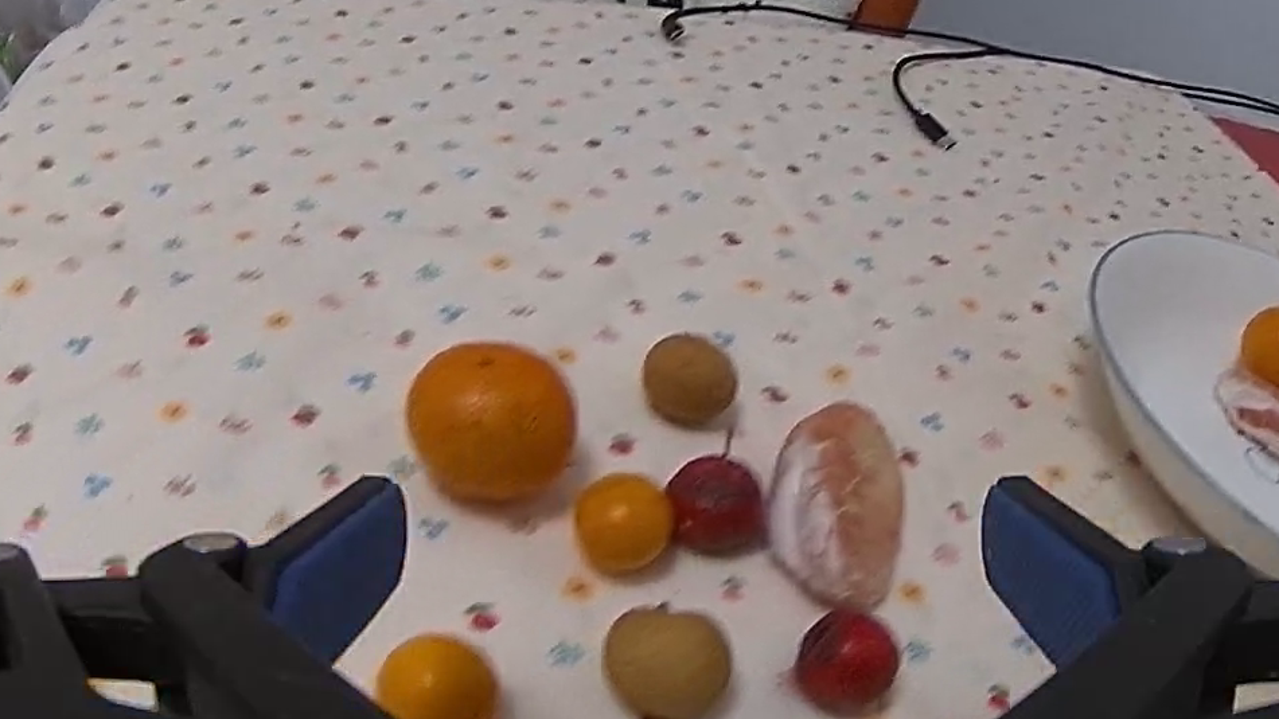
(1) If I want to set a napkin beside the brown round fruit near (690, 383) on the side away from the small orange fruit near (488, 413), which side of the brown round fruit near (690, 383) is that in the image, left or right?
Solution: right
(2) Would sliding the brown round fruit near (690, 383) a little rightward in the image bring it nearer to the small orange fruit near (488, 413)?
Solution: no
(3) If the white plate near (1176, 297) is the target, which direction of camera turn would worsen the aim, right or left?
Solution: left
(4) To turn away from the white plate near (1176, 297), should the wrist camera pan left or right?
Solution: left
